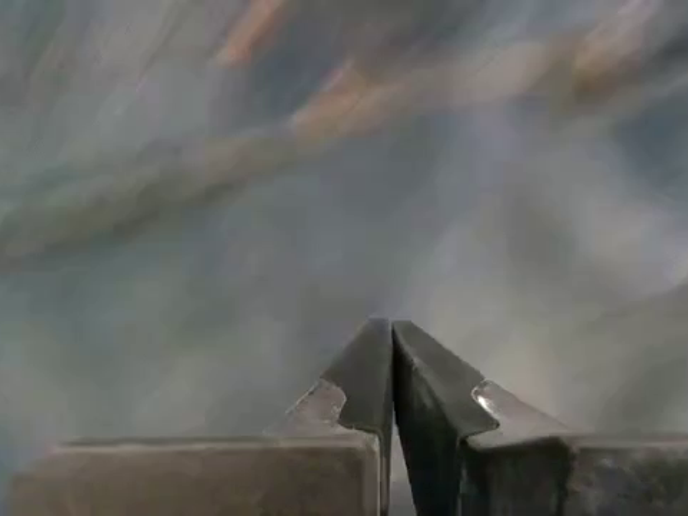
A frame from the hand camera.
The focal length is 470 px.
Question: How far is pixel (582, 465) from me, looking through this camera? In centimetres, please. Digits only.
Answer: 3.5

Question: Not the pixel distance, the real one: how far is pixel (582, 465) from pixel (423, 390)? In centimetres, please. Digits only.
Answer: 4.1

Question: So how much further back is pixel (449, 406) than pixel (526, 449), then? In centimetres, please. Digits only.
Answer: 2.4

